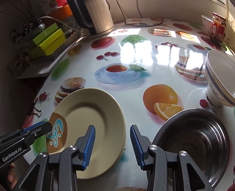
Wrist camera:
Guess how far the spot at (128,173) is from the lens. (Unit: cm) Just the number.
11.8
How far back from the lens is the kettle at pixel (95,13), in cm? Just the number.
30.2
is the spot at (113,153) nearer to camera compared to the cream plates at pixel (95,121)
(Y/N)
Y
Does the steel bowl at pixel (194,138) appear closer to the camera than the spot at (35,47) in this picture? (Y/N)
Y
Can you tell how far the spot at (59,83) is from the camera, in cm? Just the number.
27.4
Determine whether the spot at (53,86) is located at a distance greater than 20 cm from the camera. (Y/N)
Y
